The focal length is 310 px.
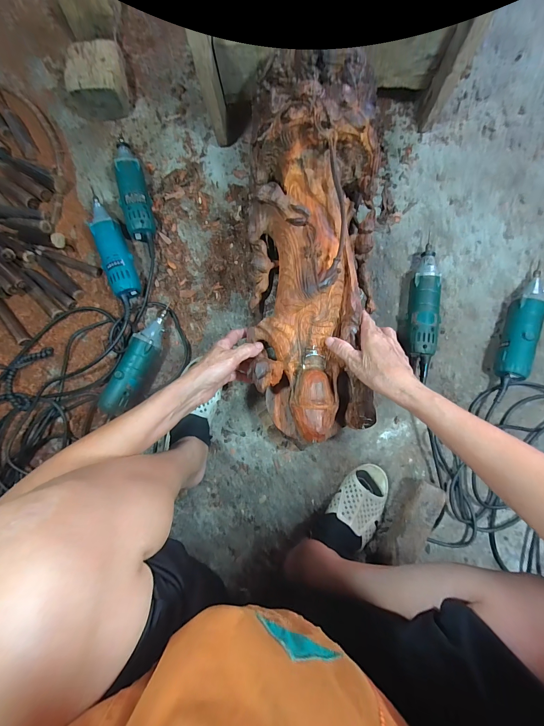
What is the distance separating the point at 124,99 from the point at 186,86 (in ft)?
0.446

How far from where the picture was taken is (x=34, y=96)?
2.161 feet

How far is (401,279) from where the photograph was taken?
23.66 inches

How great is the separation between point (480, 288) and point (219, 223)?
1.737 ft

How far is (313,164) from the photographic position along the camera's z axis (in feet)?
1.576

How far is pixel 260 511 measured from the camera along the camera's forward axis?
580 mm

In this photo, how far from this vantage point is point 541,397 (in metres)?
0.568

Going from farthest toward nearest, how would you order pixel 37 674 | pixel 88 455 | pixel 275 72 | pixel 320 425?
1. pixel 275 72
2. pixel 320 425
3. pixel 88 455
4. pixel 37 674

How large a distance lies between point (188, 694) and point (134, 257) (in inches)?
25.07

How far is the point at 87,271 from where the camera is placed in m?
0.615

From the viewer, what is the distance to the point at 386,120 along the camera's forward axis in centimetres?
63.3

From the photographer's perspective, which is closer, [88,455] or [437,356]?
[88,455]

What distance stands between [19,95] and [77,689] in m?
0.990

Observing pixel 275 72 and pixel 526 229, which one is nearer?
pixel 275 72

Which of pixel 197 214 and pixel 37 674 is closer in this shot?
pixel 37 674

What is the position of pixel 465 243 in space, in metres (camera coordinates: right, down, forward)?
(0.382, -0.235, 0.604)

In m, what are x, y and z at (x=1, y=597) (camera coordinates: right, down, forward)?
(-0.126, 0.109, 0.142)

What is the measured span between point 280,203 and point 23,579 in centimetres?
46.7

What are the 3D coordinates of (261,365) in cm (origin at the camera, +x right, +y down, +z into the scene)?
(-1.5, 0.4, 44.2)

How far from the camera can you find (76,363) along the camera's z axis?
607mm

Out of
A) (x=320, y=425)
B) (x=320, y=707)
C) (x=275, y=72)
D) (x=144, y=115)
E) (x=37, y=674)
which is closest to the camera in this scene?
(x=37, y=674)

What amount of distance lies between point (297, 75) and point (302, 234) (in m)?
0.258

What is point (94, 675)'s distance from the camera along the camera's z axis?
16.6cm
